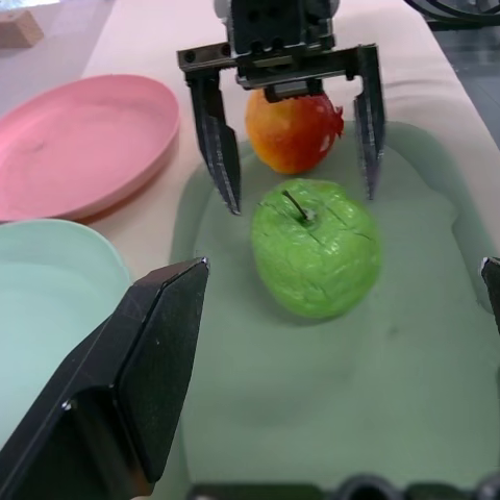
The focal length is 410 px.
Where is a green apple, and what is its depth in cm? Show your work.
Pixel: (315, 248)
Endpoints: (263, 196), (362, 296)
Apparent size = sqrt((362 - 263)^2 + (296 - 196)^2) = 141 px
True size ≈ 7.3 cm
Depth = focal length * true size / apparent size = 410 * 7.3 / 141 = 21.2 cm
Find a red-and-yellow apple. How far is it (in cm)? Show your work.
Pixel: (292, 130)
Endpoints: (246, 130), (338, 136)
Apparent size = sqrt((338 - 246)^2 + (136 - 130)^2) = 92 px
True size ≈ 6.6 cm
Depth = focal length * true size / apparent size = 410 * 6.6 / 92 = 29.4 cm
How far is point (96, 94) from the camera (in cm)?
41.0
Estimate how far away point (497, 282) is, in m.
0.096
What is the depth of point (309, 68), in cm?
21.3
